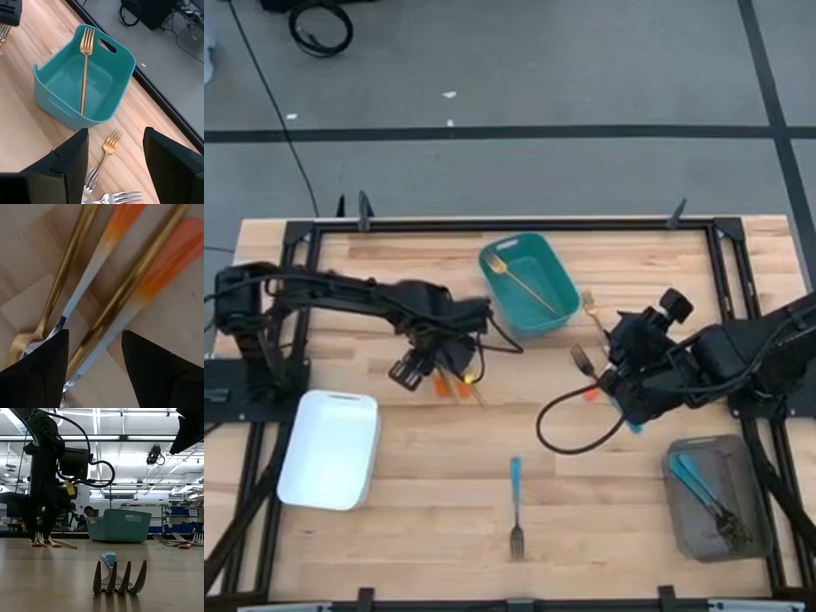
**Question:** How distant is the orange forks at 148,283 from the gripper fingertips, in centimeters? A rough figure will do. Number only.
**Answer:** 4

